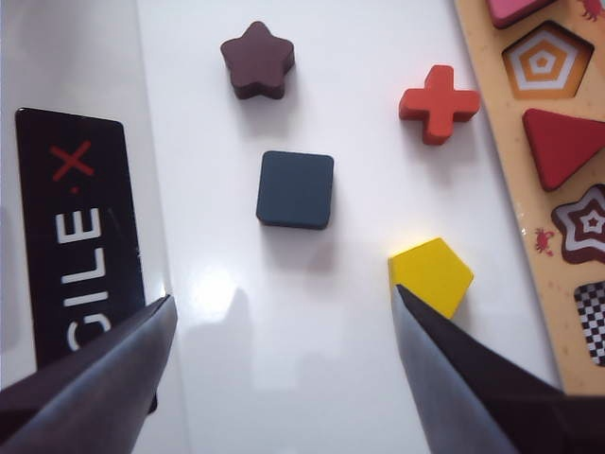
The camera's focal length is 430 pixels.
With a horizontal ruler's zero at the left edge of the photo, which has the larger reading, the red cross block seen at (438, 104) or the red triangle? The red triangle
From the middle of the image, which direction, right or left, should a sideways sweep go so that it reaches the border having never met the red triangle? Left
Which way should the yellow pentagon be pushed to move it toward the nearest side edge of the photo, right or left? Right
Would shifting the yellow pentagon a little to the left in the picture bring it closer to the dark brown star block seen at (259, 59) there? Yes
